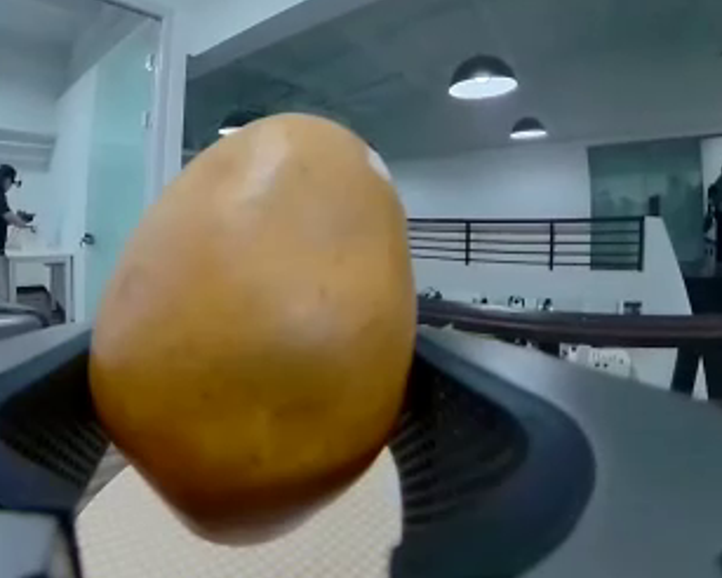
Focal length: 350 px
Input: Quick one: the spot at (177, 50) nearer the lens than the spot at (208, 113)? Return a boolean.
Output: true
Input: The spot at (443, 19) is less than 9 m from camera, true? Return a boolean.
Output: true
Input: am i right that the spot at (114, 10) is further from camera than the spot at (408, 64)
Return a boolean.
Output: false
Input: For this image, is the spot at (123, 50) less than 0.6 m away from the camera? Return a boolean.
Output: false
